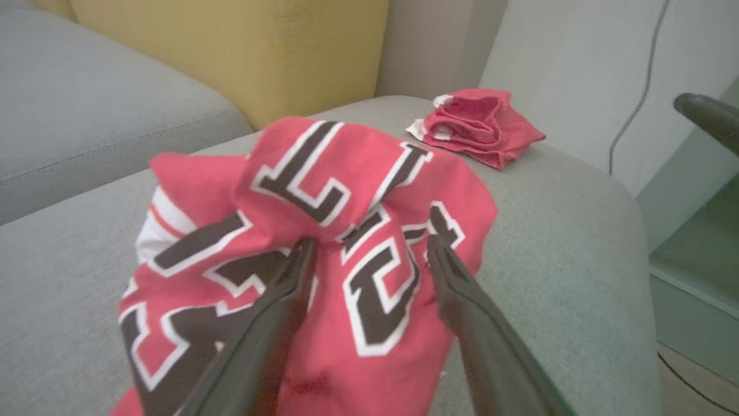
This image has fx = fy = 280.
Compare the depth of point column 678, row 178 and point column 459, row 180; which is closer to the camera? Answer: Point column 459, row 180
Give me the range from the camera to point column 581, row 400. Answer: Approx. 6.7 inches
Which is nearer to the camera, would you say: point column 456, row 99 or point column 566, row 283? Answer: Point column 566, row 283
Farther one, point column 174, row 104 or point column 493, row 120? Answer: Point column 174, row 104
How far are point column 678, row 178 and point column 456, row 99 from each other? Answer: Approx. 25.9 inches
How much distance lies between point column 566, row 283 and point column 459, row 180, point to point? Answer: Approx. 7.6 inches
